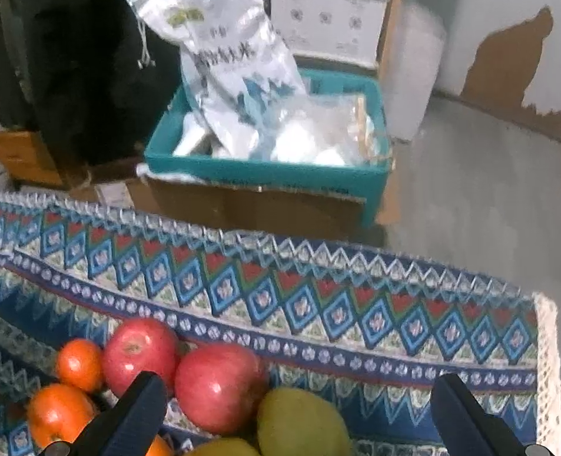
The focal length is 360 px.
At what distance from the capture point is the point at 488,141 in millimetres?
1219

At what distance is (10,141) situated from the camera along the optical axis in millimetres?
824

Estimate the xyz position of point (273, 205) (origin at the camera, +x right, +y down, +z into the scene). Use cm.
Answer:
(-1.1, -3.3, 54.0)

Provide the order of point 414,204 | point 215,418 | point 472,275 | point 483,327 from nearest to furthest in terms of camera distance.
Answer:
1. point 215,418
2. point 483,327
3. point 472,275
4. point 414,204

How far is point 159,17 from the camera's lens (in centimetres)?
44.1

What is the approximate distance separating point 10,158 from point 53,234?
0.800 metres

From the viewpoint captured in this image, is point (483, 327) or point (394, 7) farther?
point (394, 7)

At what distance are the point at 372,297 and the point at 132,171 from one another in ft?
2.204

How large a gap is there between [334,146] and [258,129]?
0.118 meters

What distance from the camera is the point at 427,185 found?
101.4 centimetres

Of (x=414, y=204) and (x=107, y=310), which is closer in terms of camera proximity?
(x=107, y=310)

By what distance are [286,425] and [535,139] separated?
5.364 ft

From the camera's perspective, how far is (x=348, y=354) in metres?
0.302

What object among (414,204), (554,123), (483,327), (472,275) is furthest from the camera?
(554,123)

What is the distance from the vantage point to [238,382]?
0.227 m

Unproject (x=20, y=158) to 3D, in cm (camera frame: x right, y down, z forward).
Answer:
(-76.3, -23.5, 86.1)

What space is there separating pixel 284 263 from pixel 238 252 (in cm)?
4.4

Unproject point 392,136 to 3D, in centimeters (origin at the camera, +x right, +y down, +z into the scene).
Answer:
(36.1, -30.7, 113.4)

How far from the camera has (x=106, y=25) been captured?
0.523 m

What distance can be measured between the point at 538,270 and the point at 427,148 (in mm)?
543

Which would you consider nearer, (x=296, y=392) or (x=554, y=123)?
(x=296, y=392)

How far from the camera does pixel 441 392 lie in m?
0.094

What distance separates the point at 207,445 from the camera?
21.4 cm
